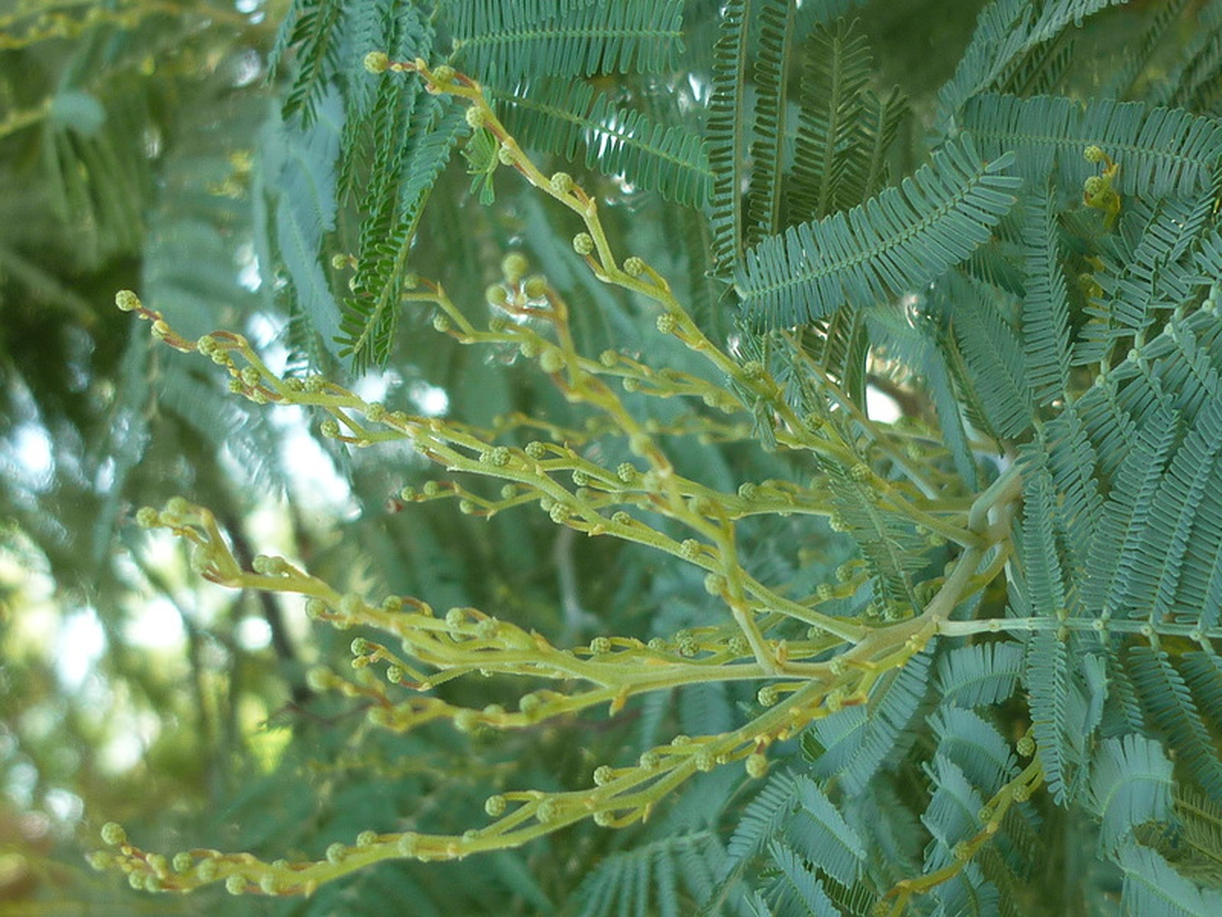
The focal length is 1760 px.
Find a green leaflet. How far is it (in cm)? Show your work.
Pixel: (879, 242)
Endpoints: (744, 306), (1013, 178)
Span in pixels = √((1013 − 744)² + (306 − 178)²) = 298 px
Actual span ≈ 3.4 cm
Depth = focal length × actual span / span in pixels = 1760 × 3.4 / 298 = 20.1 cm
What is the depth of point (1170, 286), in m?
0.201
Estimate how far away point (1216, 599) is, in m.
0.199
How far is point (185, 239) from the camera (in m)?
0.296
